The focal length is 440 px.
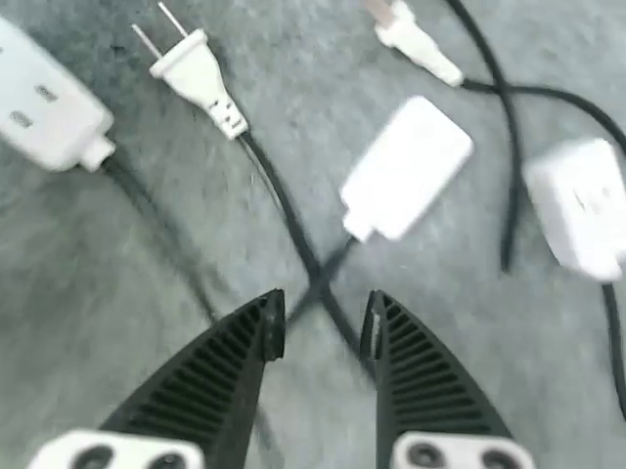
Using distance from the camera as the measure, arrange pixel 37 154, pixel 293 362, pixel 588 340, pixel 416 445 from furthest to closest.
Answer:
pixel 588 340, pixel 293 362, pixel 37 154, pixel 416 445

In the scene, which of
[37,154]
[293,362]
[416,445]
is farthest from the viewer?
[293,362]

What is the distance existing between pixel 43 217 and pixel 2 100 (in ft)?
0.147

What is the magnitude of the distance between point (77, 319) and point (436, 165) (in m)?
0.154

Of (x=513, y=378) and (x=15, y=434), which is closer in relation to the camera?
(x=15, y=434)

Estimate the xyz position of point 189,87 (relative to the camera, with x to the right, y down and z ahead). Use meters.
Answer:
(-0.051, -0.057, 0.170)

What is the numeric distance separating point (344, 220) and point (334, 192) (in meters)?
0.014

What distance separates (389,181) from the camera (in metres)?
0.171

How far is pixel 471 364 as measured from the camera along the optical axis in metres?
0.201

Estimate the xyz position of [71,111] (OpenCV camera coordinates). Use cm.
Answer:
(-9.0, -4.4, 15.9)

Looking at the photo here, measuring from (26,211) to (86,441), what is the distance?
5.15 inches

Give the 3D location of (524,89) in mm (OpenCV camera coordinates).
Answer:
(90, -65, 197)

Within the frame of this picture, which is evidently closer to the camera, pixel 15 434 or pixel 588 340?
pixel 15 434

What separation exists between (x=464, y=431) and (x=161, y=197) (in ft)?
0.463

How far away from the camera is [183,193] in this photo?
179 millimetres

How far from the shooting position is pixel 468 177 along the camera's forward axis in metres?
0.196

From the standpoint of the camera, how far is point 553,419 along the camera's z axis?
209 mm

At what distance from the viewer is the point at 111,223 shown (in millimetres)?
175

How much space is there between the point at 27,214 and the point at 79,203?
0.019 m

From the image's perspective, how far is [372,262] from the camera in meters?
0.192

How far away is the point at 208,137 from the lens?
179 mm

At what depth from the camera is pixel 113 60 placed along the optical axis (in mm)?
173

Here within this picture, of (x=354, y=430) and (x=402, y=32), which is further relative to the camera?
(x=354, y=430)
